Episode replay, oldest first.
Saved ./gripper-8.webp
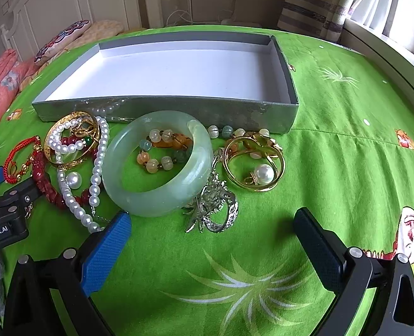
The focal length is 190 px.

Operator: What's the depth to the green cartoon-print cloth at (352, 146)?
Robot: 0.14 m
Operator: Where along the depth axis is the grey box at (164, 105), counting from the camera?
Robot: 0.15 m
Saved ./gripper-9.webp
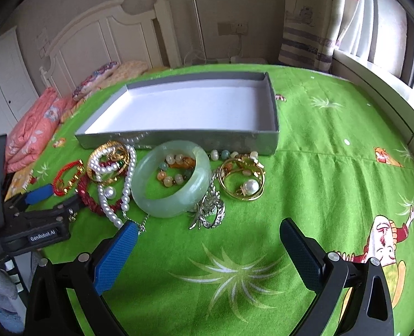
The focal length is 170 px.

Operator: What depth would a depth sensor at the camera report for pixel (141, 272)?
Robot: 0.11 m
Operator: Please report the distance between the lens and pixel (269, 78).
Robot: 0.23 m
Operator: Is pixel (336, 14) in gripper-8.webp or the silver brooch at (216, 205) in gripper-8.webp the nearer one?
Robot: the silver brooch at (216, 205) in gripper-8.webp
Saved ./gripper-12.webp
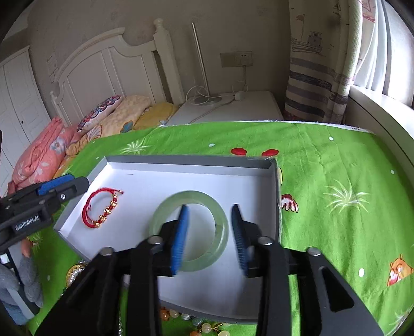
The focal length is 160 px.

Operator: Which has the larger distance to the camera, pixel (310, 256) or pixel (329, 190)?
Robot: pixel (329, 190)
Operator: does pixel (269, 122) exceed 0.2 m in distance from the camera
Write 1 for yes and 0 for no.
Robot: 1
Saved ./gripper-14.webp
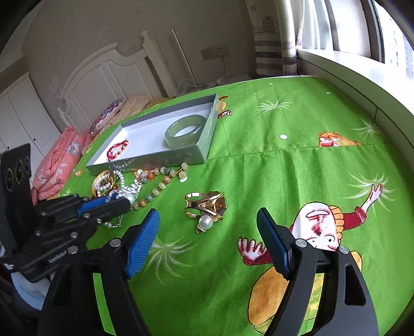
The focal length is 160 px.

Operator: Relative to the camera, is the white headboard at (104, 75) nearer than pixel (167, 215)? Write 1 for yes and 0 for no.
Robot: 0
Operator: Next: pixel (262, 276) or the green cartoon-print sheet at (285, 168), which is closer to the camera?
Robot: pixel (262, 276)
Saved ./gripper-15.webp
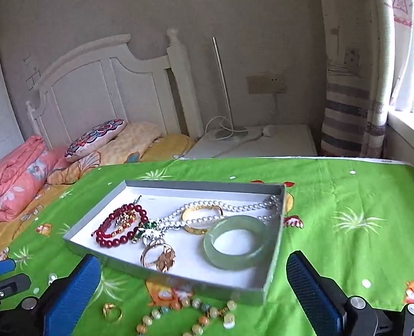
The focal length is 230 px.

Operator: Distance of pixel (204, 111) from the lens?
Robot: 1.17 m
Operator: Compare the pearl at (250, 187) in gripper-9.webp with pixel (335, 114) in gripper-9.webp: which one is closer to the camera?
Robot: the pearl at (250, 187) in gripper-9.webp
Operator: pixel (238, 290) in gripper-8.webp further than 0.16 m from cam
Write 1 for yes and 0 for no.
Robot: 0
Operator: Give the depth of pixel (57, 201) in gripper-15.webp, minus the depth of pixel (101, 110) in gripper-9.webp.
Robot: 0.21 m
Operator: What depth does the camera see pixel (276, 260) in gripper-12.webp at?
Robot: 0.06 m
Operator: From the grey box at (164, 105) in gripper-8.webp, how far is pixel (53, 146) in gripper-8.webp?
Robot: 0.11 m
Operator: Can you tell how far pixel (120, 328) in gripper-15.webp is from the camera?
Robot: 0.18 m
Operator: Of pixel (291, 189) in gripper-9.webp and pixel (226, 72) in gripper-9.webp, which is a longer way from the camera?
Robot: pixel (226, 72) in gripper-9.webp
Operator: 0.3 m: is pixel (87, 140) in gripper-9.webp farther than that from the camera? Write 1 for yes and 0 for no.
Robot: 0
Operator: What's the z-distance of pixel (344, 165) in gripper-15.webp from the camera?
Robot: 0.38 m
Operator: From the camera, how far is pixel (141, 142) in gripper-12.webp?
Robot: 0.33 m
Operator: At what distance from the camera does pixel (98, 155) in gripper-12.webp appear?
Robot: 0.35 m
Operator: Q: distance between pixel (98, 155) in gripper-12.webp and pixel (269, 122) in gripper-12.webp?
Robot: 0.41 m
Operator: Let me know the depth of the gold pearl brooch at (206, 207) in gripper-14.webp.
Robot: 0.15 m
